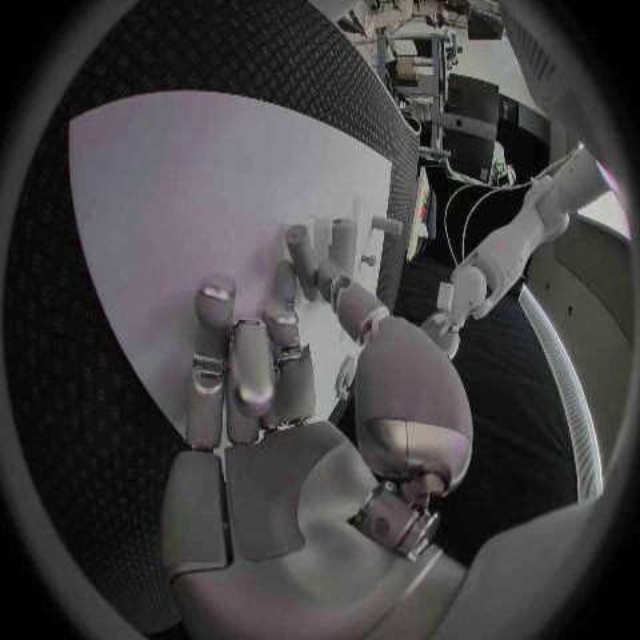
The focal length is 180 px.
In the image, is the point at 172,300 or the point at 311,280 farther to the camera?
the point at 311,280

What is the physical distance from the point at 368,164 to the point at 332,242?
0.129m

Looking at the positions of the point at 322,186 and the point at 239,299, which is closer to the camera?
the point at 239,299

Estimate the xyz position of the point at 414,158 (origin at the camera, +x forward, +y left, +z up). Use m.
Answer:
(0.398, -0.291, 0.380)

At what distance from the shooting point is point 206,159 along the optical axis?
0.207 ft

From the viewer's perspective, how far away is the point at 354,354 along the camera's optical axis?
359mm

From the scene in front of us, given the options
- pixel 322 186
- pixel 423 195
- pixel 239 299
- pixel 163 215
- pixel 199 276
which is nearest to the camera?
pixel 163 215

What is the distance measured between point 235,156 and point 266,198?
0.095 ft

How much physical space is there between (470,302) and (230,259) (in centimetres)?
42.1

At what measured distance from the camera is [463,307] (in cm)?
30.6

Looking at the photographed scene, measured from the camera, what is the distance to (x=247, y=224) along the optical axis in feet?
0.312

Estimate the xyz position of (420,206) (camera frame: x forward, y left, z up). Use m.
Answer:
(1.169, -0.838, 0.719)

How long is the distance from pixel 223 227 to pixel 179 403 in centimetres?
8.7

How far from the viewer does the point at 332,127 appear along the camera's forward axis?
123mm

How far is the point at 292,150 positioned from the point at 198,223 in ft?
0.247

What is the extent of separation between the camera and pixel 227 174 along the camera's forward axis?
0.075 meters

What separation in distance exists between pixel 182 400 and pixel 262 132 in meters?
0.137

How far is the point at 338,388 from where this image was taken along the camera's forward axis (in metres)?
0.321

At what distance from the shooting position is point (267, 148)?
0.087 m

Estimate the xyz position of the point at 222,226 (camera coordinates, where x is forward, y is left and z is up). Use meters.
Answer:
(0.083, 0.049, 0.040)

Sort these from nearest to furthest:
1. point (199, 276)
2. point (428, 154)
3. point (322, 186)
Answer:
point (199, 276) < point (322, 186) < point (428, 154)

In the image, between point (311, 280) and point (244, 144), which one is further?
point (311, 280)

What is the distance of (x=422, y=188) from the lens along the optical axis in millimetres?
1097
